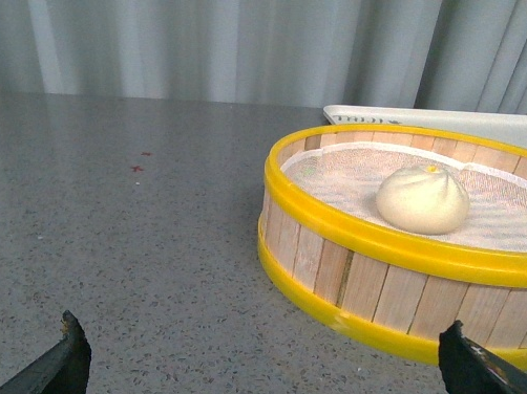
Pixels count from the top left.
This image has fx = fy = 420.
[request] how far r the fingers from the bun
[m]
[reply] The bun is 0.21 metres away.
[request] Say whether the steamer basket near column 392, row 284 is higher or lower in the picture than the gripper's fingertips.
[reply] In the picture, the steamer basket near column 392, row 284 appears higher than the gripper's fingertips.
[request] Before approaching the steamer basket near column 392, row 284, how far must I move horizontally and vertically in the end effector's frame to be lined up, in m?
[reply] The gripper should go 0.07 metres right and 0.04 metres down.
